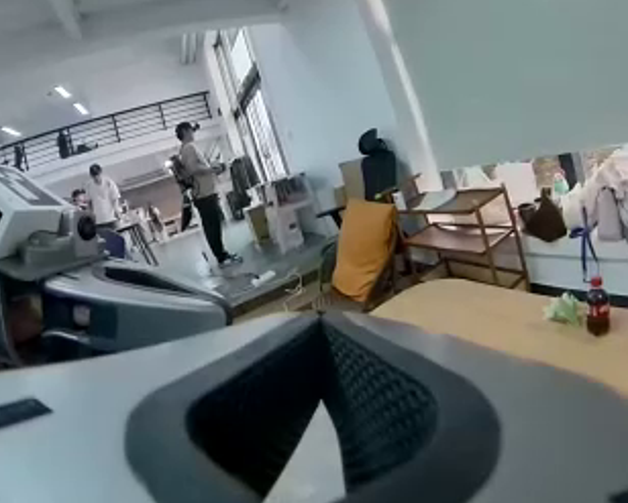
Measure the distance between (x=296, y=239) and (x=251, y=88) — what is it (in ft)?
8.130

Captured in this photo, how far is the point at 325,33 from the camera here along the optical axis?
2150mm

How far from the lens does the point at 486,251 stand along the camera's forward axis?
4.418 ft

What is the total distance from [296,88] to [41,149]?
4026 millimetres

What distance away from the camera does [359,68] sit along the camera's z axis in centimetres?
199.2

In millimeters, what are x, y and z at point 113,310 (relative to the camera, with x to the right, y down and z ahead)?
(-109, 37, 158)

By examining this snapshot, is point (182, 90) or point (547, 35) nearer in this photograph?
point (547, 35)

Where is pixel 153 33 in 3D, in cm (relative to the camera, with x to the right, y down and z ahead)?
(-146.3, -181.5, 206.2)

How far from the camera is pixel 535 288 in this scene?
1538mm

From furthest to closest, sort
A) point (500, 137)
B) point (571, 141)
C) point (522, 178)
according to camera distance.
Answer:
point (522, 178) → point (500, 137) → point (571, 141)

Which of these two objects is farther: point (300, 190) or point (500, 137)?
point (300, 190)

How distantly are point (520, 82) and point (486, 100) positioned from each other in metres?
0.252

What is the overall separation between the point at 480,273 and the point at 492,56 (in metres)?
1.325

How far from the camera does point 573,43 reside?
0.900m

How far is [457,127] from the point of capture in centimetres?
174.8

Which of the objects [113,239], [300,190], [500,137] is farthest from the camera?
[300,190]

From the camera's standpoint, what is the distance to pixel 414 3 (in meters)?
1.504

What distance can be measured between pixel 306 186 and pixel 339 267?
1816 mm

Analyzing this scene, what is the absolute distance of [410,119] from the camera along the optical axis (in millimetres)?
1951

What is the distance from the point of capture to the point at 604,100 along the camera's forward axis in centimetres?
92.9

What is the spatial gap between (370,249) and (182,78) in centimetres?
413.5

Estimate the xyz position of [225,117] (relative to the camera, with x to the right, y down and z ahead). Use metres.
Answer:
(-1.359, -1.949, 4.172)

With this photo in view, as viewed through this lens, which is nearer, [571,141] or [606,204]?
[606,204]
